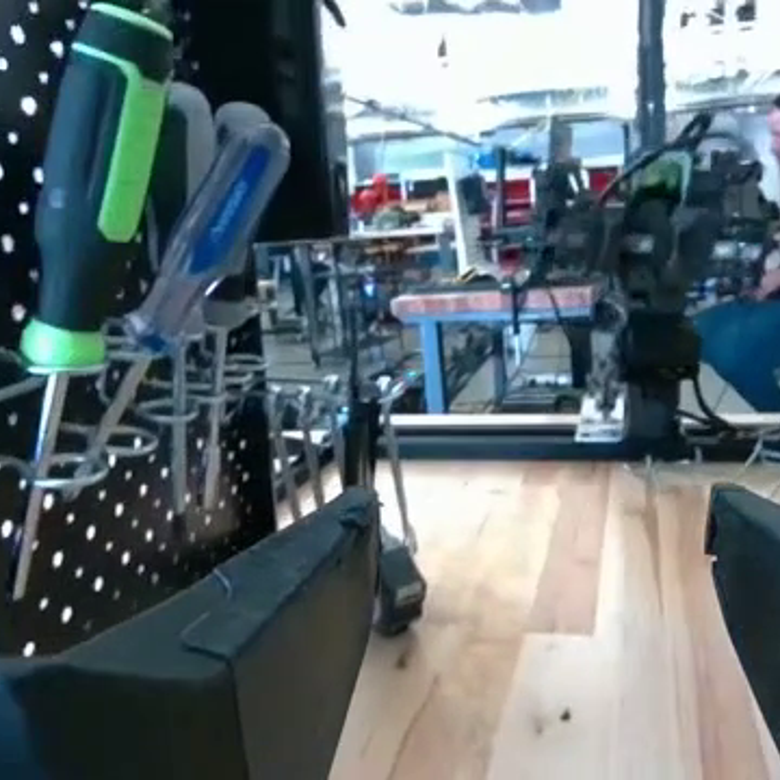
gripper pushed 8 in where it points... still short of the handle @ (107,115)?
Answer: nope
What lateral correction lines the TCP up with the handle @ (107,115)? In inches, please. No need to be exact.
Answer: left 5
